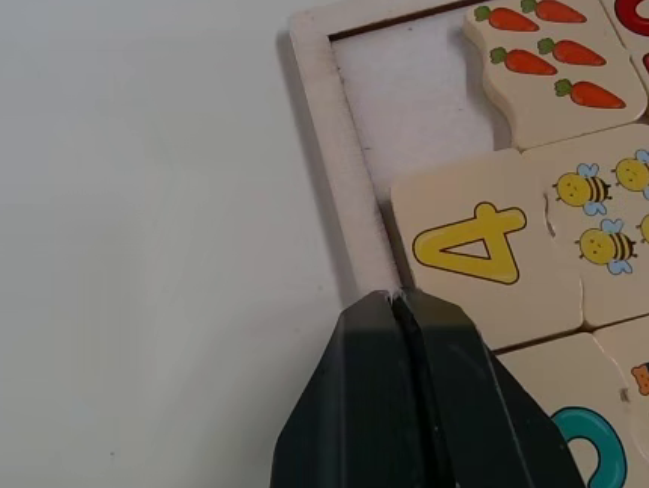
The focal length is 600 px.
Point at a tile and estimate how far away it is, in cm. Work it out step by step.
Position in the image: (557, 70)
Endpoints: (485, 88), (618, 40)
Size in the image = √((618 − 485)² + (88 − 40)²) = 141 px
True size ≈ 2.9 cm
Depth = focal length × true size ÷ size in the image = 600 × 2.9 ÷ 141 = 12.3 cm
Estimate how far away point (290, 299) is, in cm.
11.1
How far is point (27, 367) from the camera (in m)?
0.111
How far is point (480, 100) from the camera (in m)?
0.121
